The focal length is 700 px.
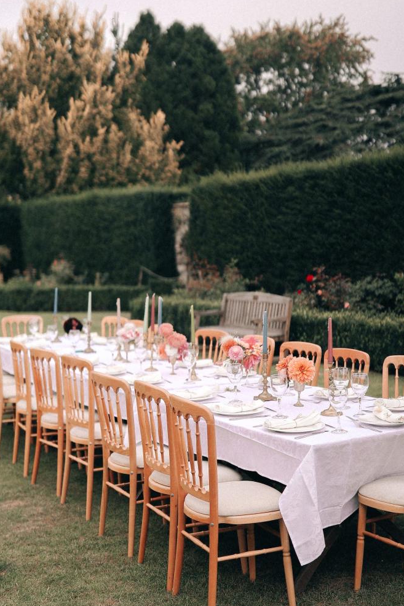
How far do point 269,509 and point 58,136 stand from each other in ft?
80.8

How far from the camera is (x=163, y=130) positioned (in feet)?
91.4

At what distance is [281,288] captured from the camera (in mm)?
12696

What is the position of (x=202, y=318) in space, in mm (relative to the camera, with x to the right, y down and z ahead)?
(3, 257, 11576)

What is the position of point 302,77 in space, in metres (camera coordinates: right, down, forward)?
(4.53, -10.22, 31.39)

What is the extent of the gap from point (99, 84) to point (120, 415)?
2419 centimetres

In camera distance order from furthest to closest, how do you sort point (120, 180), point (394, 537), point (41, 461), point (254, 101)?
1. point (254, 101)
2. point (120, 180)
3. point (41, 461)
4. point (394, 537)

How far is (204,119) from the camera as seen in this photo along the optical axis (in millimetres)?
28293

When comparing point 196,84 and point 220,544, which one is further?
point 196,84

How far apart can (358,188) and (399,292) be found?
181cm

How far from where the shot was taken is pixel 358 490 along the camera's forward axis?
3.61m

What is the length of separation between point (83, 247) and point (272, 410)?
16401 mm

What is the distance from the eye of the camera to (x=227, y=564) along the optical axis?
13.3 ft

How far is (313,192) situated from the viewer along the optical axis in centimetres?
1186

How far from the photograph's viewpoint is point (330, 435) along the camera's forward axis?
356 cm

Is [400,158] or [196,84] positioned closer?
[400,158]

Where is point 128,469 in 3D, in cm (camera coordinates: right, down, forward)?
(-45, 102, 431)

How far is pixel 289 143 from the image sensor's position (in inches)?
980

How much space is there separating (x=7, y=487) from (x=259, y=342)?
2267 millimetres

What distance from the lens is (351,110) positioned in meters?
23.2

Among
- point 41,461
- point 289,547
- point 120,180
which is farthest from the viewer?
point 120,180

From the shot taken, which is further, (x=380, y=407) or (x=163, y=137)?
(x=163, y=137)

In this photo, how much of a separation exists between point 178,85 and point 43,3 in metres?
5.89
